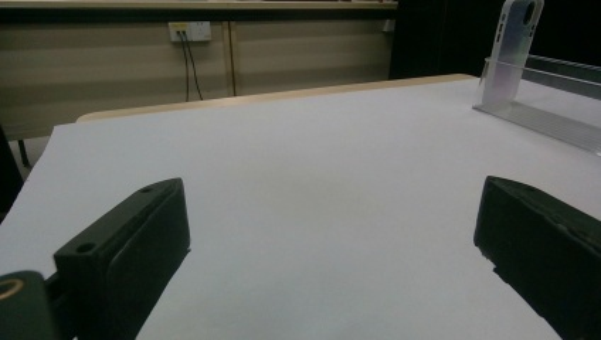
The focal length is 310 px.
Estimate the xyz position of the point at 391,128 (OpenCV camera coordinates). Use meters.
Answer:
(0.117, -0.054, 0.396)

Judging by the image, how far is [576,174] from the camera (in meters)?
0.309

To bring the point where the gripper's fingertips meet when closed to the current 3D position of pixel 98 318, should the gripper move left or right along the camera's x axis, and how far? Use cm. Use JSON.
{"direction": "left", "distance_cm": 4.9}

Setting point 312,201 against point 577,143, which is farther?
point 577,143

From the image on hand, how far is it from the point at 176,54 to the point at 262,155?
1.216 meters

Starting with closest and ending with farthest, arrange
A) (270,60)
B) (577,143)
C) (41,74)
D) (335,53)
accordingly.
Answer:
(577,143) → (41,74) → (270,60) → (335,53)

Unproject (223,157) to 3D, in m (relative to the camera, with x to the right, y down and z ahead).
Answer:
(-0.080, -0.013, 0.317)

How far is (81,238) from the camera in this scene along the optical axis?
6.2 cm

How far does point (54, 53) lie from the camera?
1.128 metres

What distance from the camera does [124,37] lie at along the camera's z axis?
3.959 feet

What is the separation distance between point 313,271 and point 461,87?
510mm

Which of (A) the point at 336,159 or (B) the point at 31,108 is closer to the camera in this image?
(A) the point at 336,159

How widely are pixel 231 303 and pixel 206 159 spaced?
0.173 m

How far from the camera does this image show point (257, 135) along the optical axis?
36.4 cm

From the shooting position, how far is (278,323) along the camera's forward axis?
0.167 meters

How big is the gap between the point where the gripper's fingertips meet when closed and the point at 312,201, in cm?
14.7

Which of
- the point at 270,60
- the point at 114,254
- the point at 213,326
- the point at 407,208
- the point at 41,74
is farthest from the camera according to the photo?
the point at 270,60

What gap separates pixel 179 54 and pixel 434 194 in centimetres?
134.5

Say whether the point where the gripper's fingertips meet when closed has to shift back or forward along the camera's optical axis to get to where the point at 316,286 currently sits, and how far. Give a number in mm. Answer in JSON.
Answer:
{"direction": "forward", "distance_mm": 74}

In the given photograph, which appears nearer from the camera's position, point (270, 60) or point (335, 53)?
point (270, 60)

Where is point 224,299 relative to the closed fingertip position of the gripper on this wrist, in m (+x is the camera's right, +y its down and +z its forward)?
(-0.054, 0.068, 0.065)

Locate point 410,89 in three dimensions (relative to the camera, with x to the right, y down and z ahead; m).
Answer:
(0.190, -0.140, 0.534)

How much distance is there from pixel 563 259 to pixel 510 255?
15 millimetres

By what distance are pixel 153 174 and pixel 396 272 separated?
226 millimetres

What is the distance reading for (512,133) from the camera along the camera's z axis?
1.290 feet

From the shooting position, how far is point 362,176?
0.970 ft

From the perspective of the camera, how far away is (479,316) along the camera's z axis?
17.3 centimetres
